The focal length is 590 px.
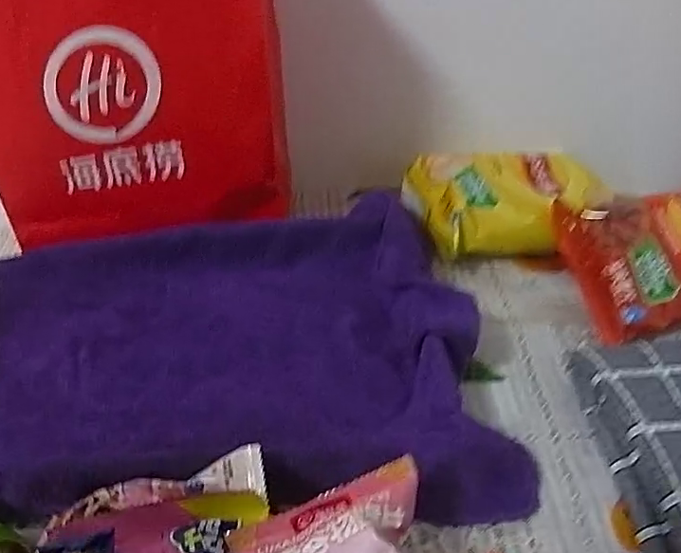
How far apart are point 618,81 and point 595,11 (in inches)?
2.94

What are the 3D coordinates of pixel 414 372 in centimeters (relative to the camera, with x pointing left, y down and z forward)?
(-4.2, 5.3, 32.2)

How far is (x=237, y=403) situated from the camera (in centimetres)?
32.4

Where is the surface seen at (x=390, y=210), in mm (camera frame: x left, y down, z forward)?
(-35, -48, 420)

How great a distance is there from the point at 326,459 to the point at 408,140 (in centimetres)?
34.9

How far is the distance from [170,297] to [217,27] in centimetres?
19.0

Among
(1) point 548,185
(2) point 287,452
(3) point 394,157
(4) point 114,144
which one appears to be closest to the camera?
(2) point 287,452

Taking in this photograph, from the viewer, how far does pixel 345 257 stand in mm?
419

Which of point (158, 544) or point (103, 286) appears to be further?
point (103, 286)

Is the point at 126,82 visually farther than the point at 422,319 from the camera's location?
Yes

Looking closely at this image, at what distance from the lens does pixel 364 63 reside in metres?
0.486

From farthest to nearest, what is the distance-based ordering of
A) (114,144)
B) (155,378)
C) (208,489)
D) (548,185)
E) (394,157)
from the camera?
1. (394,157)
2. (548,185)
3. (114,144)
4. (155,378)
5. (208,489)

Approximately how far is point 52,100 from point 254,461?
28.8 cm

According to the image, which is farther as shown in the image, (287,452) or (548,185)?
(548,185)

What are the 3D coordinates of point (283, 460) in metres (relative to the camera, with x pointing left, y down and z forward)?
(0.027, 0.084, 0.257)

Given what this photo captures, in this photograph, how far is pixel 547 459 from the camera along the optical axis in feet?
0.953

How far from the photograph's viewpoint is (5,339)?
37.9cm

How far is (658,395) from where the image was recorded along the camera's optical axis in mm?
285

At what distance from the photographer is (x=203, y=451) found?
0.865 ft

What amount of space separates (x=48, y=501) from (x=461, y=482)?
0.208 metres

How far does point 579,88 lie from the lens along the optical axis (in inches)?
19.76

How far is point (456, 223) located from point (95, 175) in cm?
26.2

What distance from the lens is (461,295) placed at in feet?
1.104
